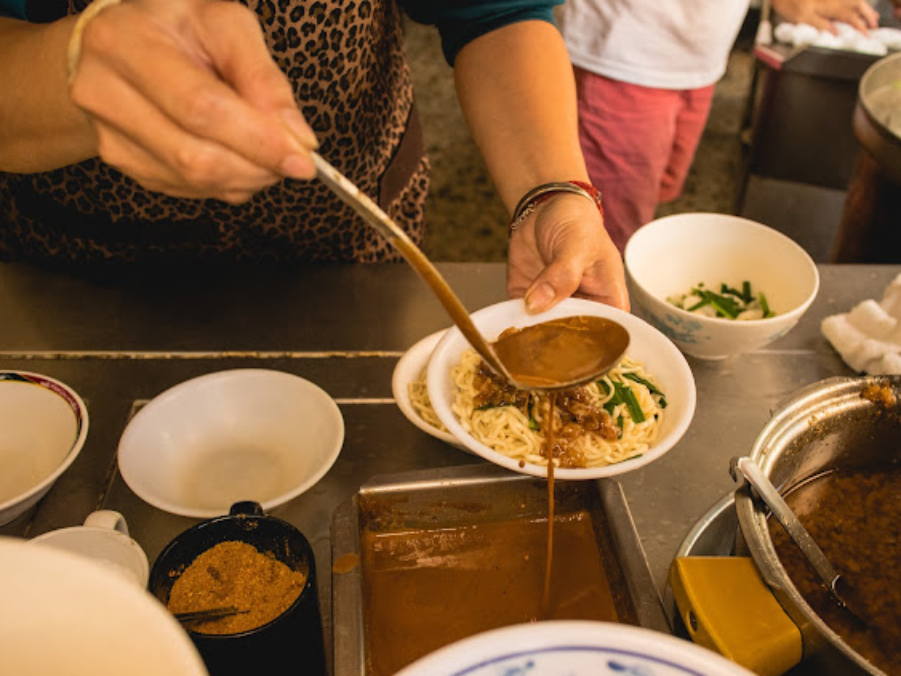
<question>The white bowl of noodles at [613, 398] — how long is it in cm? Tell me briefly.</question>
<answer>16.1 centimetres.</answer>
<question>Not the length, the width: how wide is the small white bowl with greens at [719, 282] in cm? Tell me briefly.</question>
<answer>roughly 14.6 centimetres</answer>
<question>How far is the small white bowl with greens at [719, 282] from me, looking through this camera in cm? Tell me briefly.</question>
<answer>Looks like 81.2 centimetres.</answer>
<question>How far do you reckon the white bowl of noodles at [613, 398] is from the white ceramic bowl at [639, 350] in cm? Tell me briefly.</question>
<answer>Around 3.9 centimetres.</answer>
